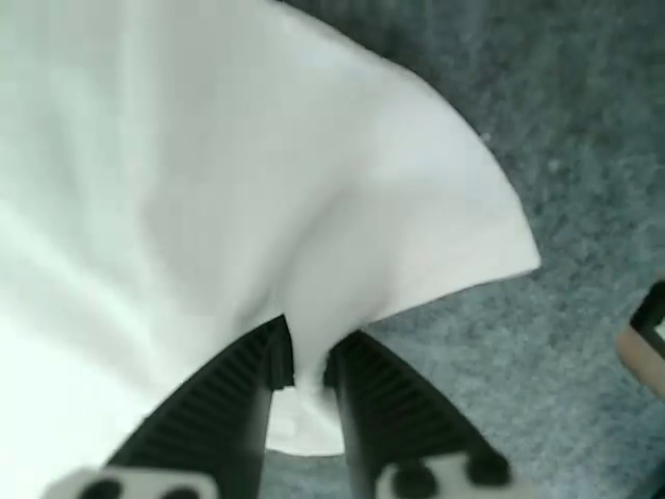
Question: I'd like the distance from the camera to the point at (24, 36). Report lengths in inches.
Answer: Maybe 4.1 inches.

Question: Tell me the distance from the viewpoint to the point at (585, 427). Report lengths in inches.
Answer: Roughly 6.9 inches from the viewpoint.

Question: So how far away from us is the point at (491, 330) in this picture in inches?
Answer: I'd estimate 5.9 inches.

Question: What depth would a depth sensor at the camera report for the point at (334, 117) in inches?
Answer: 4.3 inches or so.

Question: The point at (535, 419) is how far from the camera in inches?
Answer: 6.7 inches, roughly.

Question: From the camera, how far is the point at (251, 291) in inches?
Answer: 5.2 inches from the camera.

